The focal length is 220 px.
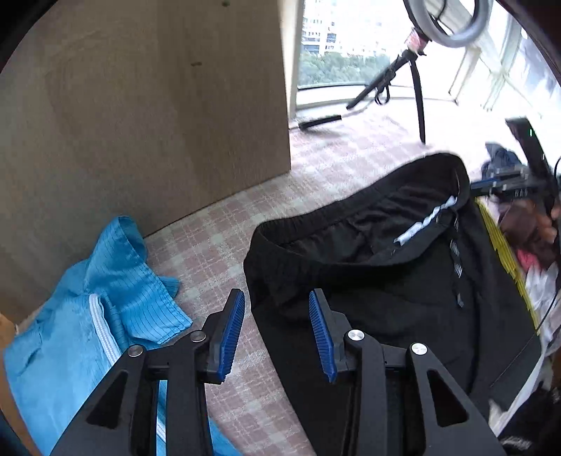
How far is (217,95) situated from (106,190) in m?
0.139

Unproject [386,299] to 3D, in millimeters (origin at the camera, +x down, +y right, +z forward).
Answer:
(57, 102, 178)

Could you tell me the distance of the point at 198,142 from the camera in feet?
0.609

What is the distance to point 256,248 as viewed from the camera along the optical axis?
18.1cm

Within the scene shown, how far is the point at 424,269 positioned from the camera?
0.192 m

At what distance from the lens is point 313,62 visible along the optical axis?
0.315m

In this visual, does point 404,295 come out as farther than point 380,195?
No

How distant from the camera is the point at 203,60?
0.128 meters

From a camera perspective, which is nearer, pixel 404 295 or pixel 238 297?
pixel 238 297

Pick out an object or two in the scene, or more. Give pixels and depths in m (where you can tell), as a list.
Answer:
- blue garment [88,316]
- wooden cabinet panel [140,123]: 0.139 m

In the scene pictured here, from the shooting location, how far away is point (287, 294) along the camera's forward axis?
0.175 m

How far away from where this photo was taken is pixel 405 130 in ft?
1.057

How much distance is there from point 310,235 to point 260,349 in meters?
0.114

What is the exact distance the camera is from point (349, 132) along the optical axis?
0.962 feet

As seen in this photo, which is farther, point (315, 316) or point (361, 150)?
point (361, 150)

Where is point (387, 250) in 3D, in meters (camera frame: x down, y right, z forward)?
(0.012, 0.111, 0.198)

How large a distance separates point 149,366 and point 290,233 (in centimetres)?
16.4

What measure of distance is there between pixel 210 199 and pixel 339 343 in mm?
191
